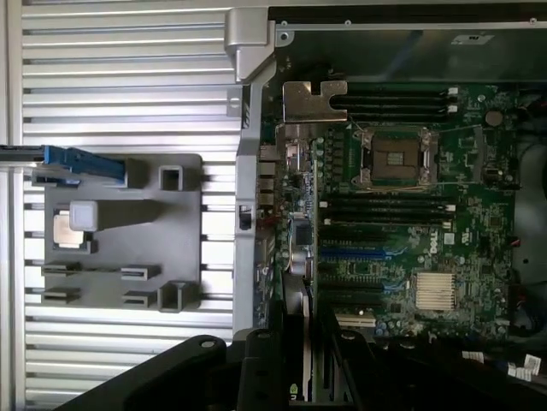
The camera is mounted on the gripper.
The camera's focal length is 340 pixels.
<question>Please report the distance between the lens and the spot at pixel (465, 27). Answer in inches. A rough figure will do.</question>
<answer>10 inches</answer>
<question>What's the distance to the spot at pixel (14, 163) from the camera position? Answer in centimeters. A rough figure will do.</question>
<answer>30 centimeters</answer>
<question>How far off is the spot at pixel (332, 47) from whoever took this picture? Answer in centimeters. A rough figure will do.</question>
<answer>31 centimeters</answer>
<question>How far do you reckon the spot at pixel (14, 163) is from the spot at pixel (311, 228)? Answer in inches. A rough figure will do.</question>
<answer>12 inches</answer>
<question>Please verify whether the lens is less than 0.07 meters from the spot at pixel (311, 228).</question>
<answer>nope</answer>
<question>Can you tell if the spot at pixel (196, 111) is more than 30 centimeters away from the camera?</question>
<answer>yep</answer>
